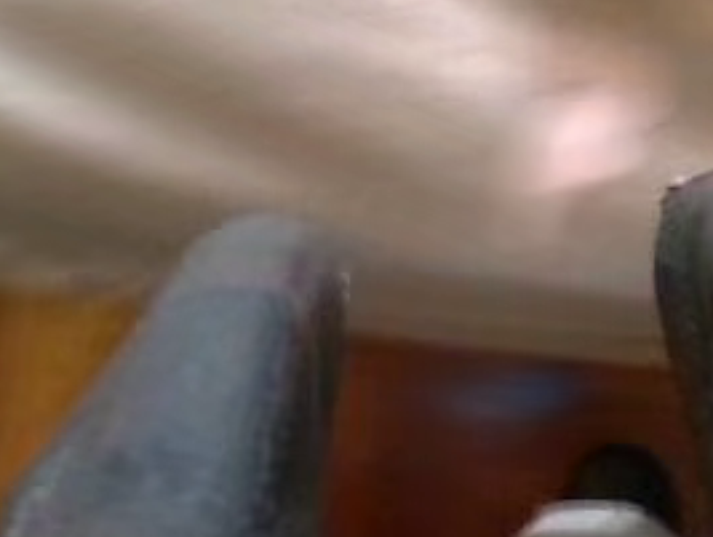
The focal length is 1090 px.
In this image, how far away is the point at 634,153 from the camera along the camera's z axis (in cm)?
26.4

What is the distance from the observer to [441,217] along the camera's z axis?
29.3cm

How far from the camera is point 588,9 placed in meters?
0.253

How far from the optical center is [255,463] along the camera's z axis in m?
0.062

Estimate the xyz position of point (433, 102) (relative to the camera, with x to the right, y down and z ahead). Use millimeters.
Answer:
(19, -41, 270)

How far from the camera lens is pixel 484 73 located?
0.864 feet

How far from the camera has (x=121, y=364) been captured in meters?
0.068

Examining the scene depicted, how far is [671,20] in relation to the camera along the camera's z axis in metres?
0.249

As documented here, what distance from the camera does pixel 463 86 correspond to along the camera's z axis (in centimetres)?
26.6

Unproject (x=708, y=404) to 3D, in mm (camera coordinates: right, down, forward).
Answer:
(27, 10, 78)

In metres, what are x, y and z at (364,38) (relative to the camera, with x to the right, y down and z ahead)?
(0.002, -0.055, 0.268)

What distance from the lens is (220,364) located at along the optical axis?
0.217ft
